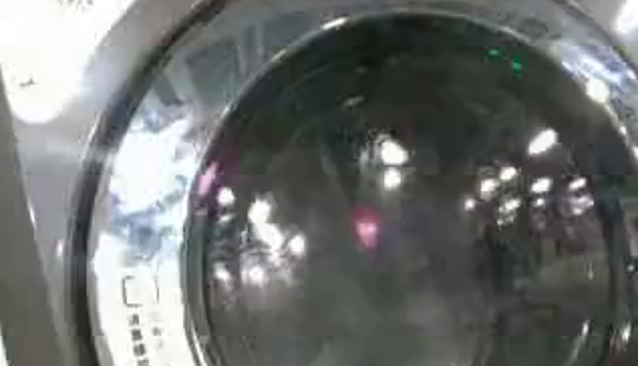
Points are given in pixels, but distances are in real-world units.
[INFO] point 57,15 ↔ point 357,278 distance: 31.6 cm
[INFO] camera depth of the closed door at 395,228: 59.7 cm
